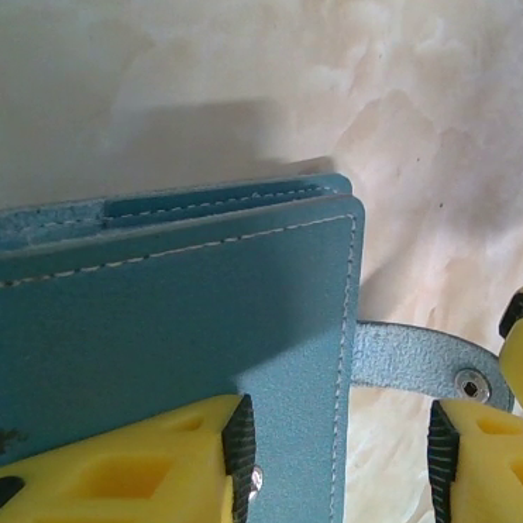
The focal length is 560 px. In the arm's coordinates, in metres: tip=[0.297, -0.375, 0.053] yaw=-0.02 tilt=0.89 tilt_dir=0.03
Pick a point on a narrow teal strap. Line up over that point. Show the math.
Narrow teal strap: at (410, 358)
Going straight down, the gripper lands at: (284, 389)
Gap right in the picture ~ 0.047 m
Gap up in the picture ~ -0.021 m (as if seen from straight overhead; perspective puts the point's pixel above the landing spot)
Picture right, in the arm's axes = (cos(yaw), sin(yaw)) = (cos(-0.02), sin(-0.02)) = (1.000, -0.020)
Picture up, in the arm's axes = (-sin(yaw), cos(yaw)) = (0.020, 1.000)
Move = gap right * picture right + gap up * picture up = 0.047 * (1.000, -0.020) + (-0.021) * (0.020, 1.000) = (0.047, -0.022) m
Target = tip + move = (0.297, -0.375) + (0.047, -0.022) = (0.344, -0.397) m
Length of the move = sqrt(0.047**2 + (-0.022)**2) = 0.052 m
Lined up before the move (within 0.02 m)? 0.052 >= 0.02, so no
